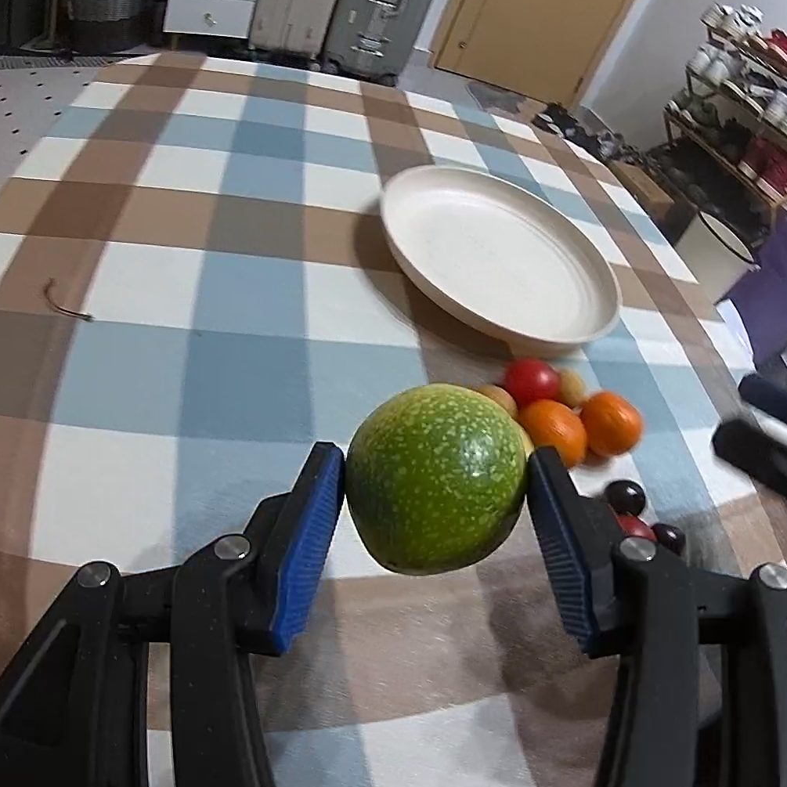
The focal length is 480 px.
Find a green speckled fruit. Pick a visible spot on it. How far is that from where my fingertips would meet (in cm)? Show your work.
Where the fingertips would meet: at (435, 455), depth ≈ 13.1 cm
Green speckled fruit: at (435, 479), depth ≈ 10.2 cm
Forward = object depth - fingertip depth = 10.2 - 13.1 = -2.9 cm
Right of the fingertips ≈ 0.0 cm
Down from the fingertips ≈ -0.2 cm
Distance = √(forward² + right² + down²) = √((-2.9)² + 0.0² + (-0.2)²) = 2.9 cm
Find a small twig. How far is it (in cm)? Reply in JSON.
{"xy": [72, 313], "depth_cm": 20.6}
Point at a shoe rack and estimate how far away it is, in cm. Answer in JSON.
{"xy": [756, 118], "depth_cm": 125.7}
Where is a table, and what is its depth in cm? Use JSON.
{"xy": [135, 279], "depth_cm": 23.7}
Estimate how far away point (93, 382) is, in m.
0.189
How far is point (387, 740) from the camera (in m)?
0.136
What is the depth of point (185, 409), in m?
0.202
